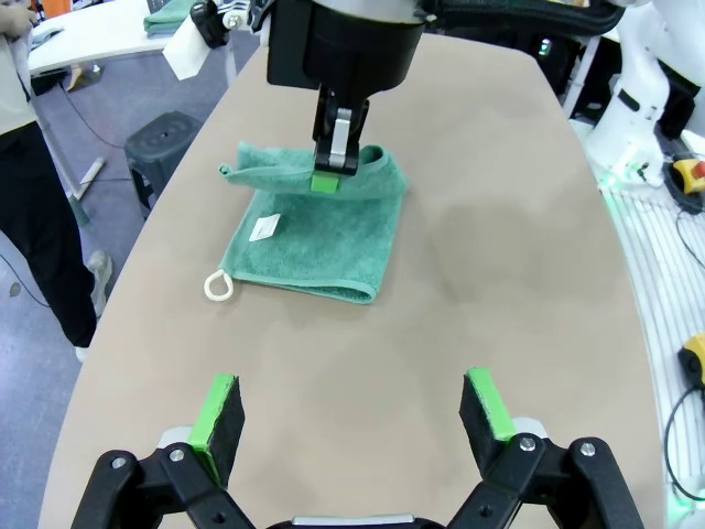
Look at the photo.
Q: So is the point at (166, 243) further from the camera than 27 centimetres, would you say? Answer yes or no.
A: Yes.
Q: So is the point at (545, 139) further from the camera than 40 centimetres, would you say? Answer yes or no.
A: Yes.
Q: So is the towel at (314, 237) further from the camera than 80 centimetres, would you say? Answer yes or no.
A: No.
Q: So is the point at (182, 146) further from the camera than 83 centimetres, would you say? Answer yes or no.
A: Yes.
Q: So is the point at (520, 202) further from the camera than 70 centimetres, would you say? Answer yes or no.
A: No.
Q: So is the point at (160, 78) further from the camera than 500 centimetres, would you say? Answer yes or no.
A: No.
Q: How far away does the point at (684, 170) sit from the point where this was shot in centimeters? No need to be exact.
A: 70 centimetres.
